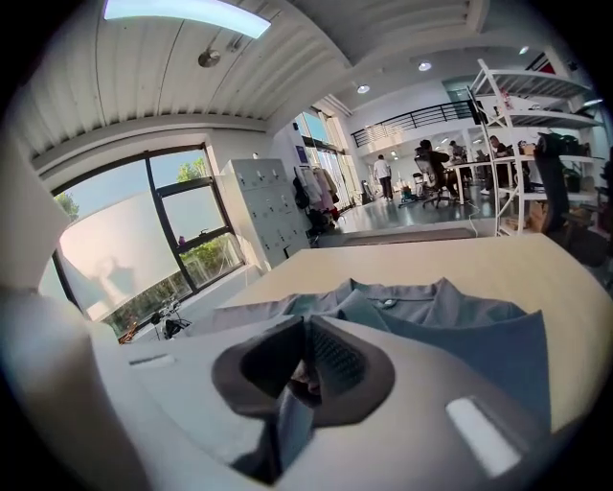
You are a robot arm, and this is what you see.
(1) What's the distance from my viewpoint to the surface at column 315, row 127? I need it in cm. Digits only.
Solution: 425.9
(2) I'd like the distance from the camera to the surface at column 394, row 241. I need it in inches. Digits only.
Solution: 77.9
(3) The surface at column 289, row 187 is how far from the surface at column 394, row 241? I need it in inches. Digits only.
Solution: 72.6
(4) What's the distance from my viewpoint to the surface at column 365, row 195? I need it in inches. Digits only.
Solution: 217.6
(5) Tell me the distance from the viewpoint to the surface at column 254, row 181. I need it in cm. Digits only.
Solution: 176.0
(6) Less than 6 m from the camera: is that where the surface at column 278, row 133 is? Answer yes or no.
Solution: Yes.
